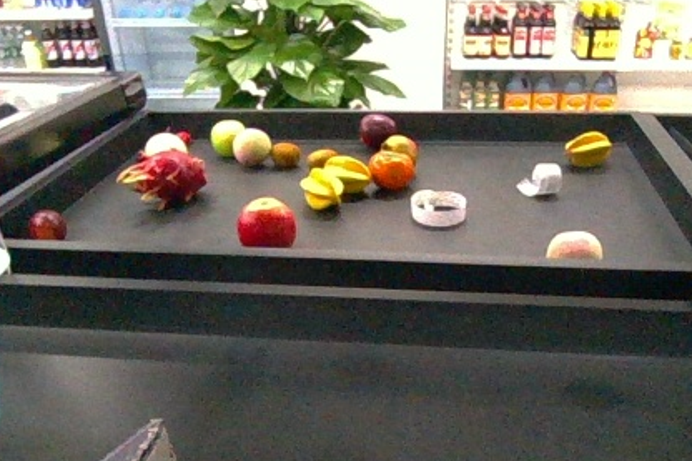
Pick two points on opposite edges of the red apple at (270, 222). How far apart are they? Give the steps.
Actual span ≈ 8.9 cm
Endpoints: (238, 222), (295, 222)
Span in pixels = 295 − 238 = 57 px
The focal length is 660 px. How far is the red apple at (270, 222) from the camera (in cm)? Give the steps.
Depth = focal length × actual span / span in pixels = 660 × 8.9 / 57 = 103.1 cm
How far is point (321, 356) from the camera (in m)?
0.818
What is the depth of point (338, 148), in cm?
150.1
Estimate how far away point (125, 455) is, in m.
0.087
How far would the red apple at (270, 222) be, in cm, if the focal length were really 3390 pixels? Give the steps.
Depth = focal length × actual span / span in pixels = 3390 × 8.9 / 57 = 529.3 cm
